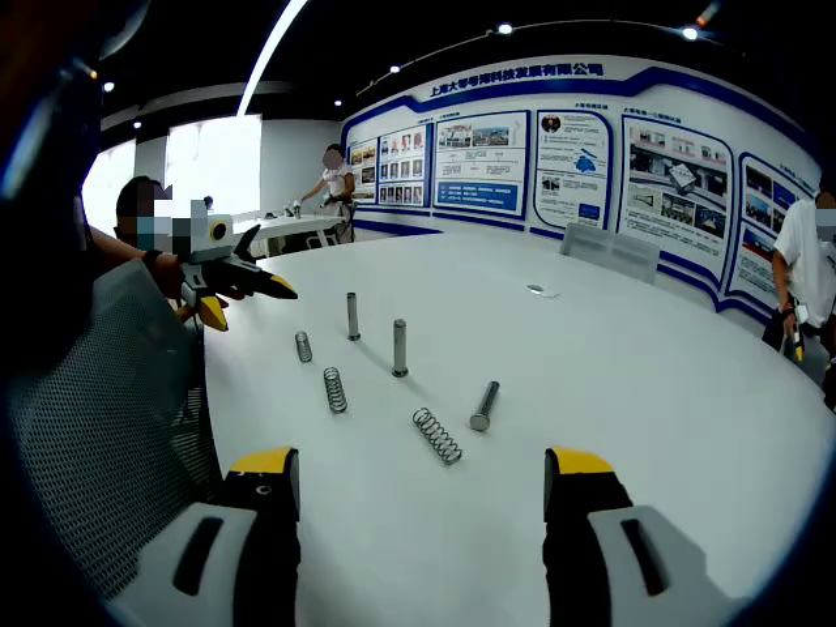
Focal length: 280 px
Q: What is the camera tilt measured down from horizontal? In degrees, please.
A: 24 deg
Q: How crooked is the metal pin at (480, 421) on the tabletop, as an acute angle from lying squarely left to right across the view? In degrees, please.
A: 69 deg
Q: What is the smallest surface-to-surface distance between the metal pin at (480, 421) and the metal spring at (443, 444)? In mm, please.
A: 23 mm
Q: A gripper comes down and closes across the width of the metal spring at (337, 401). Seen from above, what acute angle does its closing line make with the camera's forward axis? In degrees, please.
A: 69 deg
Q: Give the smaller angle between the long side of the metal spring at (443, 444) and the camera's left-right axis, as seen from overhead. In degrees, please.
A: 64 deg
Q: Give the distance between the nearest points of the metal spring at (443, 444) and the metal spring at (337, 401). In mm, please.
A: 59 mm
